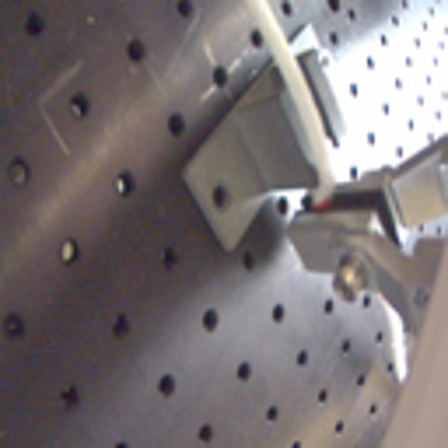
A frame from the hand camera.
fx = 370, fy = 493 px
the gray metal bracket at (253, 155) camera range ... 5.4 inches
